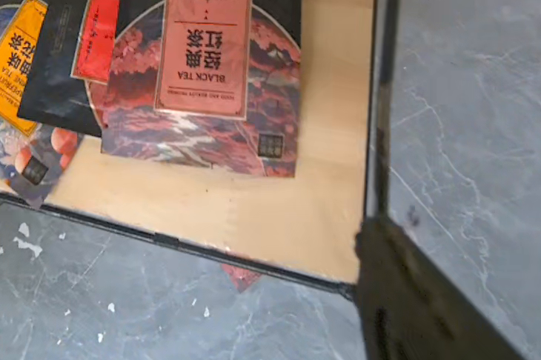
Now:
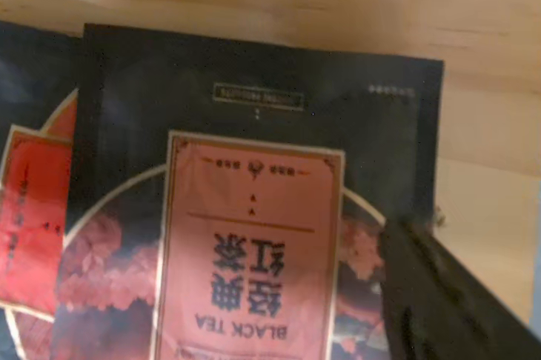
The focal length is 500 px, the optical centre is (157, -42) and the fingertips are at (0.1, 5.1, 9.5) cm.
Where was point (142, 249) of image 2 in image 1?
[152, 42]
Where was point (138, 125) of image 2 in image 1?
out of view
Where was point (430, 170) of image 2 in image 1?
out of view
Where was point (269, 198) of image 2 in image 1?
[214, 11]
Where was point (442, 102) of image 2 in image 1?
out of view
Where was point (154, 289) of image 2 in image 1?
[158, 61]
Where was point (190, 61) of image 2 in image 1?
out of view
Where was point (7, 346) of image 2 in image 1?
[84, 99]
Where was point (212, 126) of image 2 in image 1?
out of view
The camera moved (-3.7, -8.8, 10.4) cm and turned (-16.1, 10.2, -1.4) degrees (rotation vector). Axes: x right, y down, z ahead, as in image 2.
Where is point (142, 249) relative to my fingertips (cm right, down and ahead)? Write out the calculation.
In image 1: (152, 42)
Lens distortion: small
Without the rotation = (152, 42) rotated by (16.1, -10.2, 1.4) degrees = (61, -101)
Disparity in y = -101 − 249 = -350 px
Pixels from centre = -101 − (-42) = -59 px
Depth = (focal length × move down − pixels from centre × move ahead) ÷ disparity = (500 × (-8.8) − (-59) × 10.4) ÷ (-350) = (-4400 − (-613.6)) ÷ (-350) = -3786.4 ÷ (-350) = 10.8 cm
Right of the camera ≈ -0.3 cm
Down from the camera ≈ 5.9 cm
Offset = (right, down, depth) − fingertips = (-0.3, 5.9, 10.8) − (0.1, 5.1, 9.5) = (-0.4, 0.8, 1.3) cm
Would closing now pinch that exact spot? maybe
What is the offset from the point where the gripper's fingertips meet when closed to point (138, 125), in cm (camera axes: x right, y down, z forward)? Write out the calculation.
In image 1: out of view, so can't triangulate
Depth ≈ 11.4 cm
Right of the camera ≈ -0.4 cm
Down from the camera ≈ 3.5 cm
Offset = (right, down, depth) − fingertips = (-0.4, 3.5, 11.4) − (0.1, 5.1, 9.5) = (-0.5, -1.6, 1.9) cm
Would closing now pinch that exact spot? no
